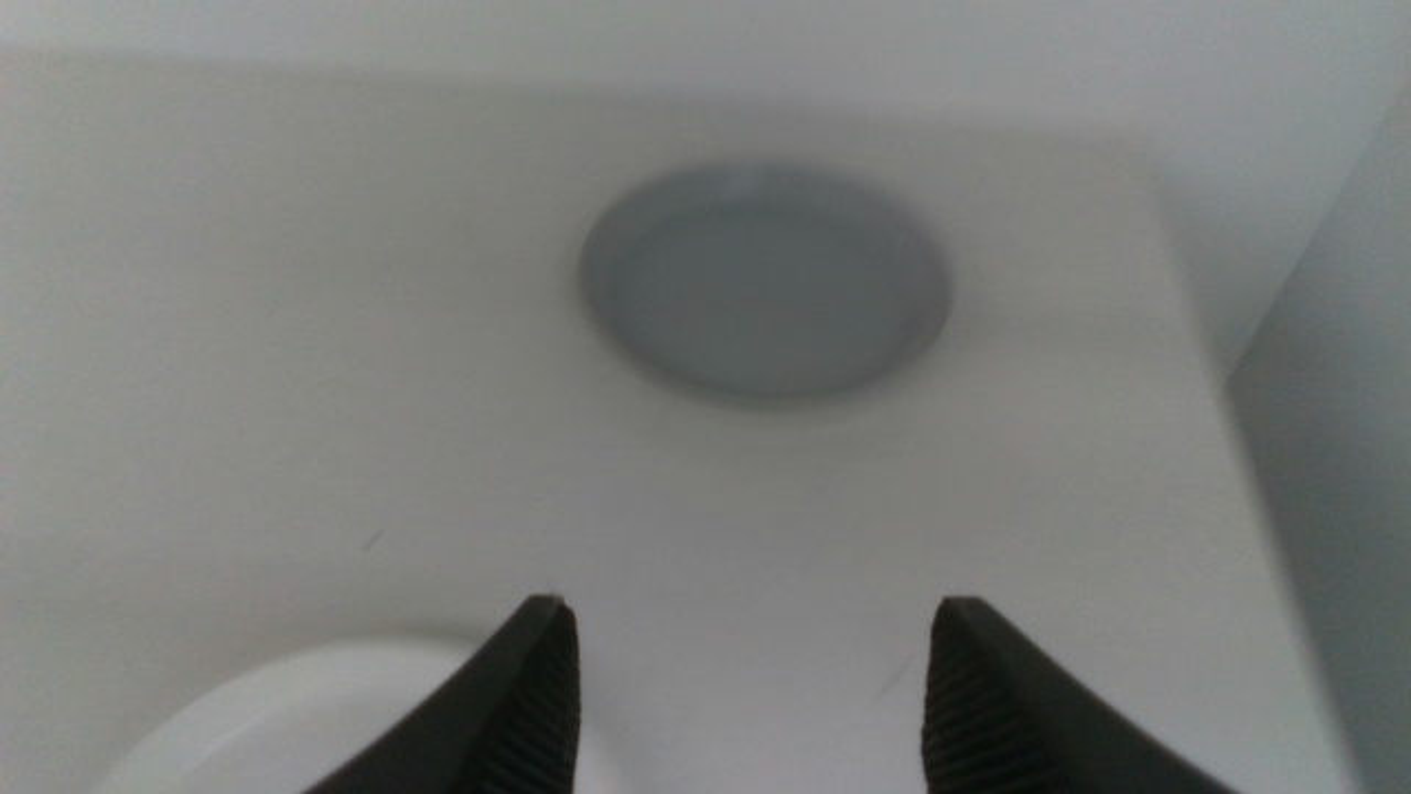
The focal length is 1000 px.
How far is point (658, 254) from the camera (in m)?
0.51
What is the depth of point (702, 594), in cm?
39.6
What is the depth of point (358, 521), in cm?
41.5
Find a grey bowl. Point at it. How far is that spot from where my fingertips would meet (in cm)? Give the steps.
Where the fingertips would meet: pixel (761, 660), depth ≈ 11.9 cm
Grey bowl: pixel (768, 281), depth ≈ 50.0 cm
Ahead = object depth − fingertip depth = 50.0 − 11.9 = 38.1 cm
Right of the fingertips ≈ 2.5 cm
Down from the fingertips ≈ -8.9 cm
Straight-line distance = √(ahead² + right² + down²) = √(38.1² + 2.5² + (-8.9)²) = 39.2 cm
